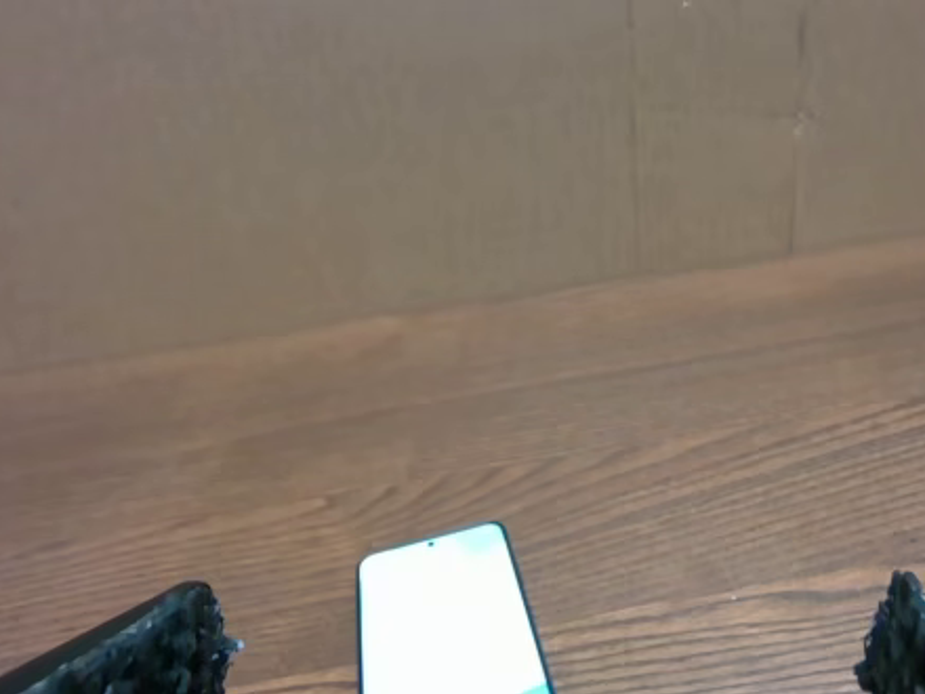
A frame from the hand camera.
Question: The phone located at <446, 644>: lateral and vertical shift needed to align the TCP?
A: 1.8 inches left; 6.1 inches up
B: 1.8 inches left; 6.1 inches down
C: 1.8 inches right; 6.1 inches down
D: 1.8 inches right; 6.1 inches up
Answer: B: 1.8 inches left; 6.1 inches down

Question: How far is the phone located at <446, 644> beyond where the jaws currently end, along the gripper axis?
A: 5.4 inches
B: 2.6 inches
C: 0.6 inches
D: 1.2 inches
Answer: A: 5.4 inches

